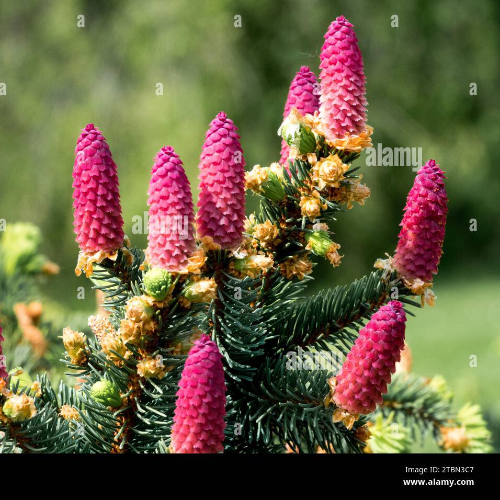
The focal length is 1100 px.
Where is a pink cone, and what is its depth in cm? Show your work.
Pixel: (222, 183)
Opposite edges: (222, 111), (222, 248)
Apparent span = 248 − 111 = 137 px
True span ≈ 4.9 cm
Distance from the camera = focal length × true span / apparent span = 1100 × 4.9 / 137 = 39.3 cm
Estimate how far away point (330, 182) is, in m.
0.39
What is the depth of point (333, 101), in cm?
39.4
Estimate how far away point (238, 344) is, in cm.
40.5
